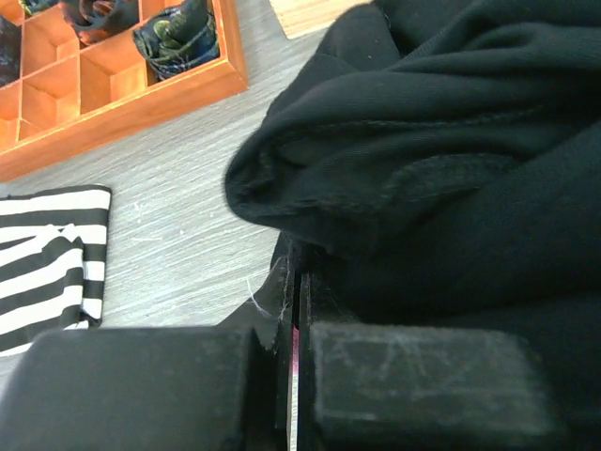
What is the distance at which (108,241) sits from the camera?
392 mm

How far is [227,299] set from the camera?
1.102ft

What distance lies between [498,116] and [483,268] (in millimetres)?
45

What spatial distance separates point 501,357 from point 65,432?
3.8 centimetres

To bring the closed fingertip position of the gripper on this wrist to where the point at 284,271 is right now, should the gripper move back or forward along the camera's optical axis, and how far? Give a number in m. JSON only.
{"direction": "back", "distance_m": 0.021}

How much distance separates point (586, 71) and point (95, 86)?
0.454m

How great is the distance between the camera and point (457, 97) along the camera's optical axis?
0.100 meters

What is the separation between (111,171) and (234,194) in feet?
1.250

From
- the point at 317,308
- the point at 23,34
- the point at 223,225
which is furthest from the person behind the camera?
the point at 23,34

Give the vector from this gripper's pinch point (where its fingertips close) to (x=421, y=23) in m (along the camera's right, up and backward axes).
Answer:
(0.063, 0.119, -0.033)

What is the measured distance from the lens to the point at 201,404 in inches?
1.21

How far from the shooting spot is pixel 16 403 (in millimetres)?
30

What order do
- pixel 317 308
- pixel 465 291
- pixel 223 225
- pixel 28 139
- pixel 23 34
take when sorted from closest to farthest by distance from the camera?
pixel 317 308 → pixel 465 291 → pixel 223 225 → pixel 28 139 → pixel 23 34

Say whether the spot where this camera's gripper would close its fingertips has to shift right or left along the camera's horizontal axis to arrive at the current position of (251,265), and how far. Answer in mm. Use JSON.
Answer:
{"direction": "left", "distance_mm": 43}

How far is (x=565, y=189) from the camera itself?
10.0 cm

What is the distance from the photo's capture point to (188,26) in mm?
332

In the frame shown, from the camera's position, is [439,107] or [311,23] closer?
[439,107]

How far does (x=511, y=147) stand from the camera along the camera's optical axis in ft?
0.353

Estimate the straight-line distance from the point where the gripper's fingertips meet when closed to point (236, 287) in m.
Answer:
0.199

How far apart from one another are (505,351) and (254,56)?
410mm

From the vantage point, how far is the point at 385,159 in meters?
0.103

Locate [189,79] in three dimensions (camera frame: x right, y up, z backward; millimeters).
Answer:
(-107, 141, -350)

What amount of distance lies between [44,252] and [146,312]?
5.37 inches

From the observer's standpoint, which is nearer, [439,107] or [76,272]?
[439,107]

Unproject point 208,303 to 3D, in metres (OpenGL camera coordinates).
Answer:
(-0.086, -0.071, -0.341)

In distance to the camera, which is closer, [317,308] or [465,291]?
[317,308]

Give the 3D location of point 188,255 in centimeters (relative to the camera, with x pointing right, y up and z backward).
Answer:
(-11.0, -2.7, -35.9)
